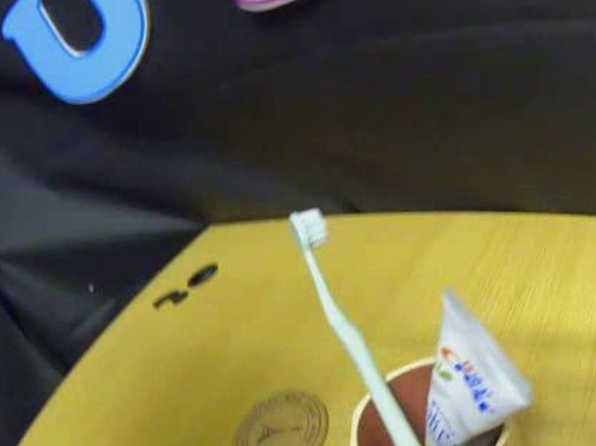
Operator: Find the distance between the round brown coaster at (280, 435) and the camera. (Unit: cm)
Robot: 32.2 centimetres
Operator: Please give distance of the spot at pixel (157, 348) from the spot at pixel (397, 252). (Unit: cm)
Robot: 34.5 centimetres
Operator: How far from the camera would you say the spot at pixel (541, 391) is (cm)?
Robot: 24.3 centimetres
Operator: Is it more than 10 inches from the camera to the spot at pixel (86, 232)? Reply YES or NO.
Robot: YES
